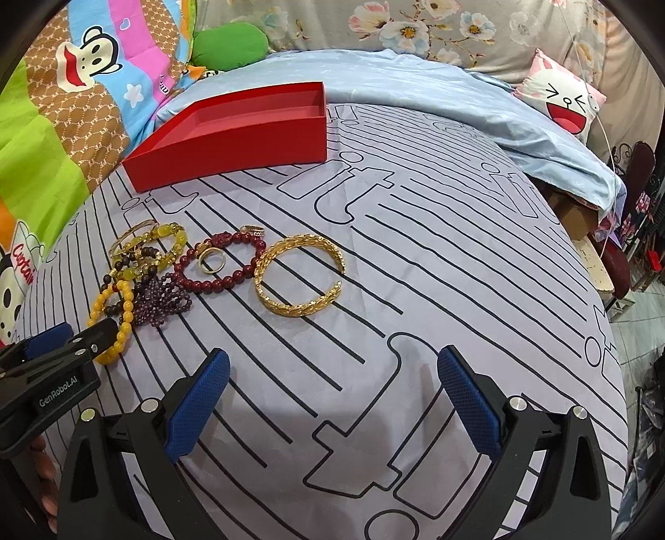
[request] Distance, the spot at pixel (503,90) to the spot at pixel (247,488)?
Options: 0.784 m | 1.312 m | 2.194 m
[reply] 1.312 m
[request] Depth reading at the spot at pixel (185,145)?
Options: 0.335 m | 0.203 m
[reply] 0.203 m
[request] Camera distance of the spot at pixel (183,227)?
Options: 0.187 m | 0.274 m
[reply] 0.187 m
[request] For this image, is the spot at pixel (517,401) less than 0.04 m away from the camera?
Options: No | Yes
[reply] No
[request] Estimate the camera's range to the spot at pixel (382,295).
Options: 0.078 m | 0.039 m | 0.152 m
[reply] 0.152 m
[request] Looking at this photo, what's the depth of the spot at pixel (348,251)?
Options: 0.353 m | 0.173 m
[reply] 0.173 m
